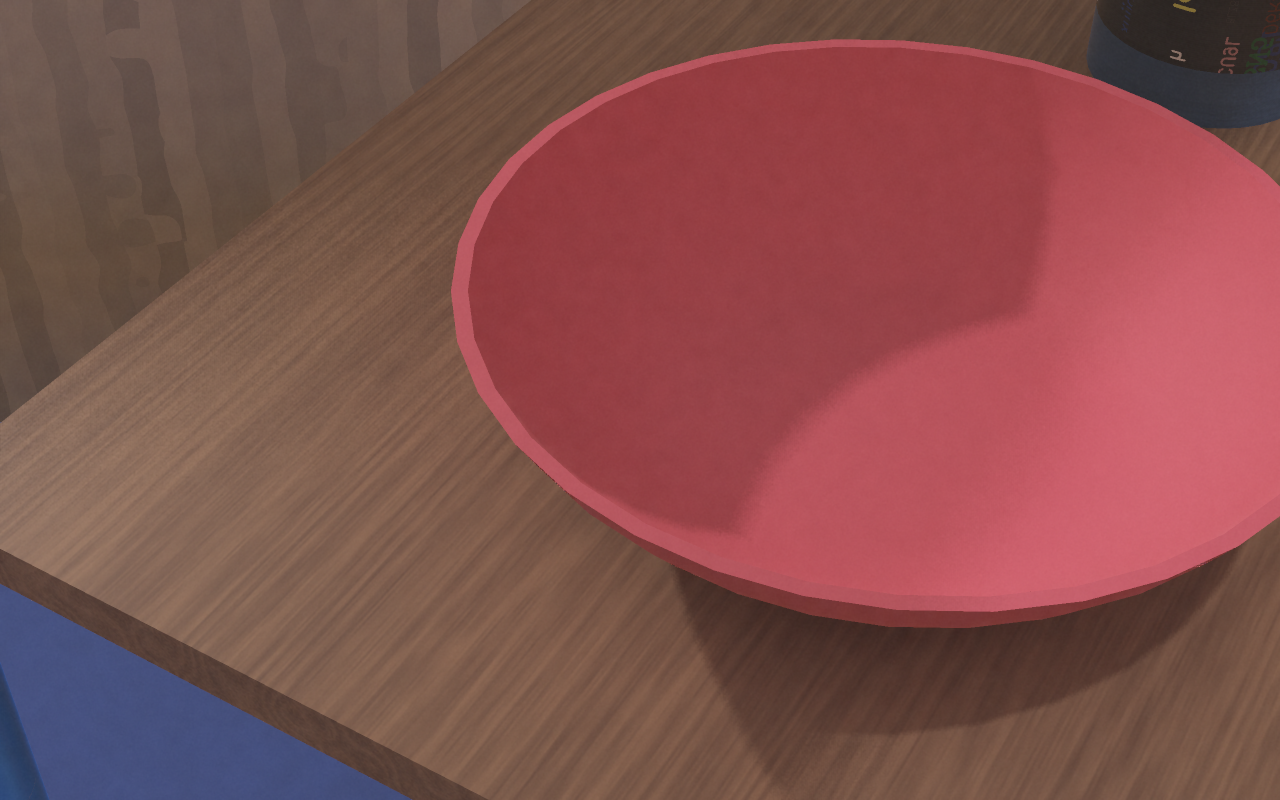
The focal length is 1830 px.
Query: Which is closer to where the photo was taken from, point (x=82, y=342) or the bowl near (x=888, y=329)?
A. point (x=82, y=342)
B. the bowl near (x=888, y=329)
Result: B
Query: Which lies at the greater depth: point (x=1210, y=757) or point (x=527, y=210)?
A. point (x=527, y=210)
B. point (x=1210, y=757)
Result: A
Query: How far is the bowl near (x=888, y=329) from point (x=527, y=210)?
A. 140 millimetres
B. 77 millimetres
Result: B
Query: How far apart are point (x=786, y=482) and point (x=1181, y=374) in real space, point to point?
A. 79 millimetres
B. 347 millimetres
C. 38 millimetres
D. 166 millimetres
Result: A
Query: Give the depth of point (x=221, y=46) relative to the camera.
A. 1529 millimetres
B. 265 millimetres
C. 852 millimetres
D. 475 millimetres
Result: C
Query: How far are point (x=624, y=126) and point (x=1210, y=757) from each other?
A. 355 millimetres
B. 167 millimetres
C. 79 millimetres
Result: B
